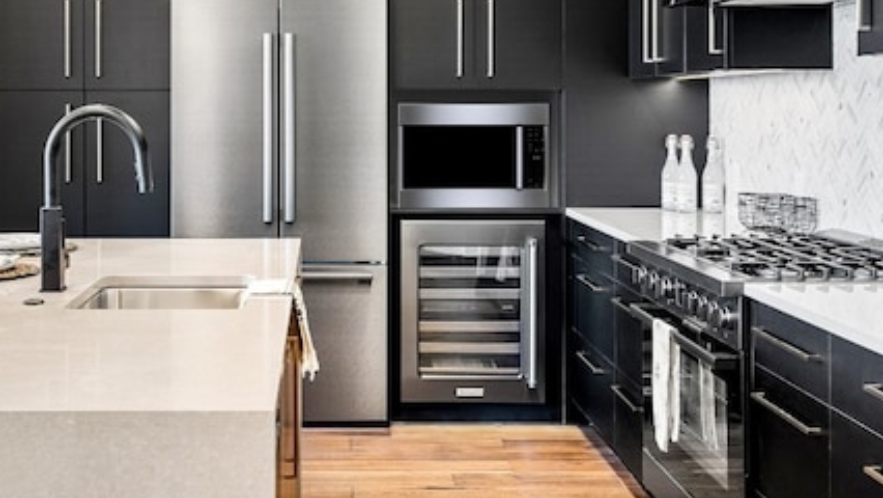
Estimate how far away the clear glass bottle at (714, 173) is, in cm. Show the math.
Edges: (713, 134), (713, 213)
Physical size ≈ 31.2 cm
Size in the image = 213 − 134 = 79 px
Focal length ≈ 1140 px
Distance = focal length × physical size ÷ size in the image = 1140 × 31.2 ÷ 79 = 450.2 cm
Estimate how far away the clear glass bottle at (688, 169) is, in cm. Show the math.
Edges: (687, 134), (686, 212)
Physical size ≈ 29.9 cm
Size in the image = √((687 − 686)² + (212 − 134)²) = 78 px
Distance = focal length × physical size ÷ size in the image = 1140 × 29.9 ÷ 78 = 437.0 cm
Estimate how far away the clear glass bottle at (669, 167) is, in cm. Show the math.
Edges: (670, 134), (669, 210)
Physical size ≈ 30.0 cm
Size in the image = √((670 − 669)² + (210 − 134)²) = 76 px
Distance = focal length × physical size ÷ size in the image = 1140 × 30.0 ÷ 76 = 450.0 cm
